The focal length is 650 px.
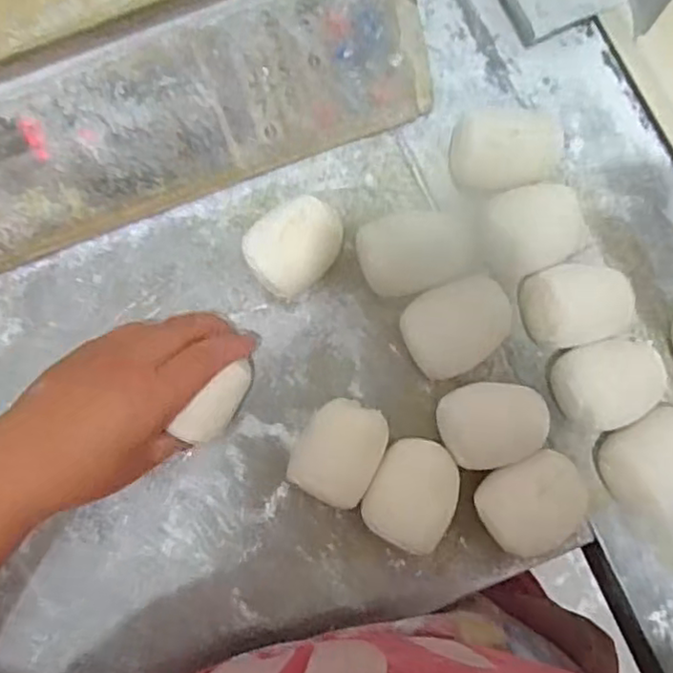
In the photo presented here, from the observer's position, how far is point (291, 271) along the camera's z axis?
0.397 m

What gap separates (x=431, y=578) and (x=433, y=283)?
0.183 meters

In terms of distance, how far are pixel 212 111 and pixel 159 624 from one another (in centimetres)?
32.3

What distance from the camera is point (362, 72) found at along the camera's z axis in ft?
1.365

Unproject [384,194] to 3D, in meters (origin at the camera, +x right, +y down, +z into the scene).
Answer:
(0.032, -0.095, 0.442)

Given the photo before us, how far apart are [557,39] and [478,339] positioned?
0.735 feet

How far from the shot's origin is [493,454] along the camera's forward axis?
0.384 meters

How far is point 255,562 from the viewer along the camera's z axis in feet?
1.315

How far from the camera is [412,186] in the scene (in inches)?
17.46

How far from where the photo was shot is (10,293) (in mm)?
434

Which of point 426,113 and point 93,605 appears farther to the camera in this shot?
point 426,113

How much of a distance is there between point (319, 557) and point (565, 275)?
226 mm

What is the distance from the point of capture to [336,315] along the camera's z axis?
1.400 feet

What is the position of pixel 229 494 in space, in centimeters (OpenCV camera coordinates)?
(-6.9, 10.2, 40.9)

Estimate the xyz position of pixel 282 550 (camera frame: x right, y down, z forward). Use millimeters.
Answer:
(-35, 135, 402)

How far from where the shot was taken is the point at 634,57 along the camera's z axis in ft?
1.509

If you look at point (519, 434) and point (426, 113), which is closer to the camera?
point (519, 434)

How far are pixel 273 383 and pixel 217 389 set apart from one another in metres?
0.046

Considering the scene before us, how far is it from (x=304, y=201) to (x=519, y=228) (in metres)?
0.132

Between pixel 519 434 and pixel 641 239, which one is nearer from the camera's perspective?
pixel 519 434

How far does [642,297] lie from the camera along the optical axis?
0.432 meters
